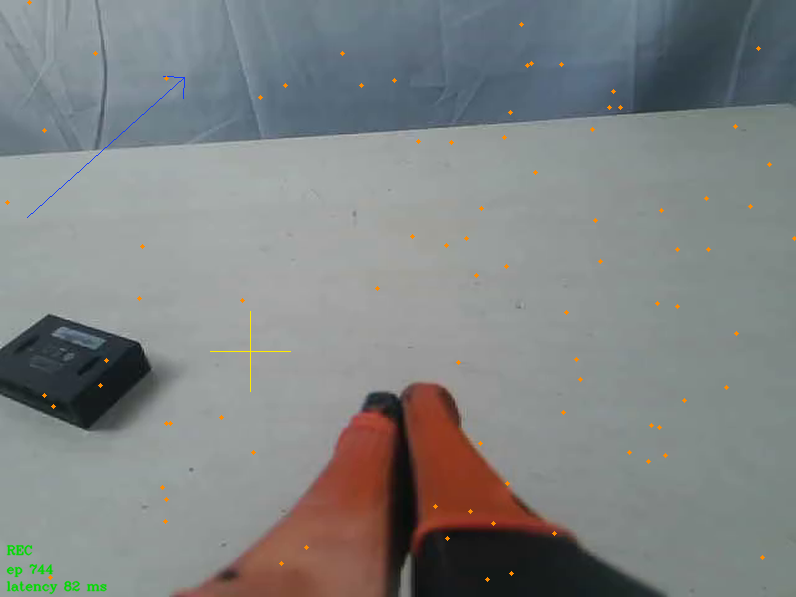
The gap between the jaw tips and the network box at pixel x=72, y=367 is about 31.1 centimetres.
